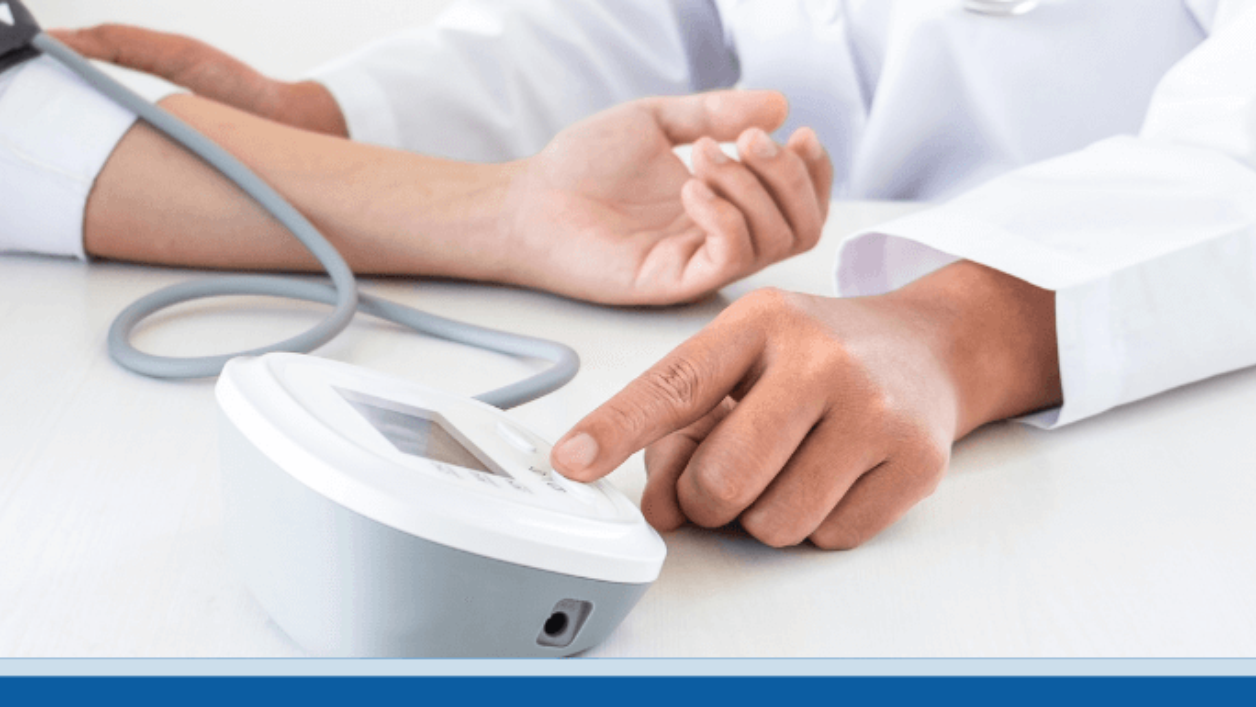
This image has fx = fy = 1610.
- the white blood pressure monitor seen at 414,520 distance from lens (centimetres): 47.2
- pixel 335,472 distance to camera (centimetres): 47.7
- pixel 327,480 z distance from camera (centimetres): 47.9
- farther from lens, pixel 873,447 or pixel 335,586: pixel 873,447
